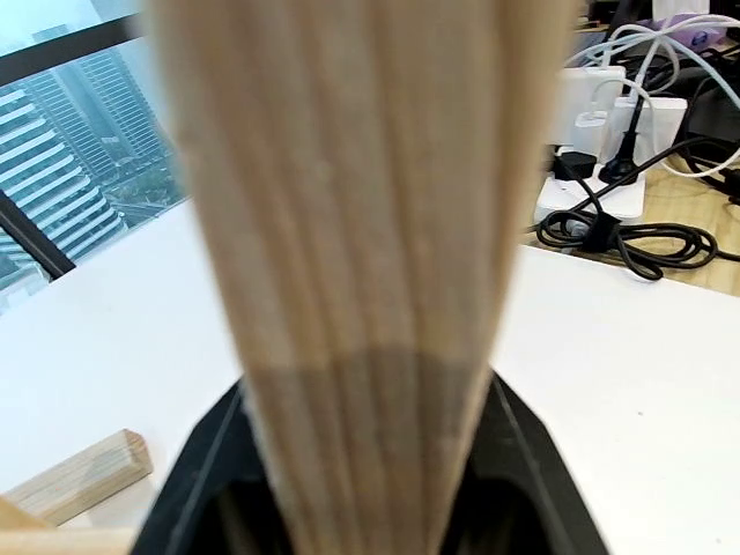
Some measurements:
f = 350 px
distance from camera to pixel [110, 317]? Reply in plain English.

The depth is 0.380 metres.

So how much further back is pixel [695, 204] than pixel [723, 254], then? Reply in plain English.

I'd say 0.051 metres.

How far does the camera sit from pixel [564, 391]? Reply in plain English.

Pixel [564, 391] sits about 0.231 metres away.

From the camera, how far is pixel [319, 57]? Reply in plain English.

Close to 0.038 metres.

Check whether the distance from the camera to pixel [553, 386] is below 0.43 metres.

Yes

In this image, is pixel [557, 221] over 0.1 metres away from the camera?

Yes

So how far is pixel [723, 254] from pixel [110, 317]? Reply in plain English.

Approximately 0.580 metres.

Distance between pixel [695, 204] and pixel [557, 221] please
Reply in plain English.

0.137 metres or so.

